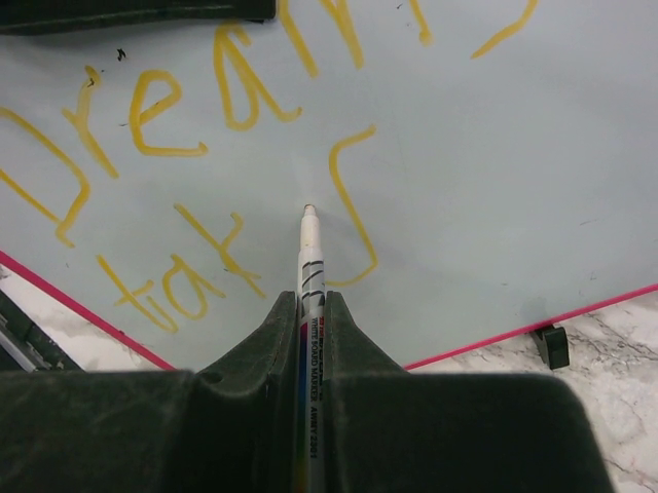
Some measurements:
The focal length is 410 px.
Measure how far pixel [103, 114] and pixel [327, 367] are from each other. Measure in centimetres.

Approximately 12.1 centimetres.

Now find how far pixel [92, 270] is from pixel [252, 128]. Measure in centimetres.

Approximately 10.9 centimetres.

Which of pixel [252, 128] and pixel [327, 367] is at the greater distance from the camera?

Pixel [252, 128].

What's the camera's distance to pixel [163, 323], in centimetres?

Approximately 22.2 centimetres.

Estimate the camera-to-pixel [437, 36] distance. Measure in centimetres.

Approximately 13.4 centimetres.

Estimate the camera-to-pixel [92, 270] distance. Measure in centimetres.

Approximately 19.0 centimetres.

